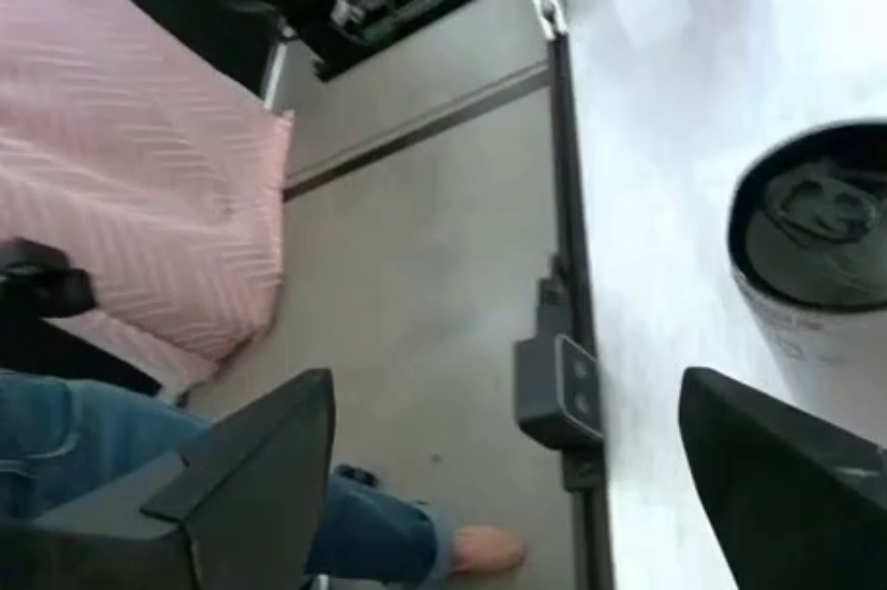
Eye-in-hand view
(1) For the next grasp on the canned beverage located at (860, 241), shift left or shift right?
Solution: Right
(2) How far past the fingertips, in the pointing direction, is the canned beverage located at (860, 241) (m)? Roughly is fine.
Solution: ~0.05 m
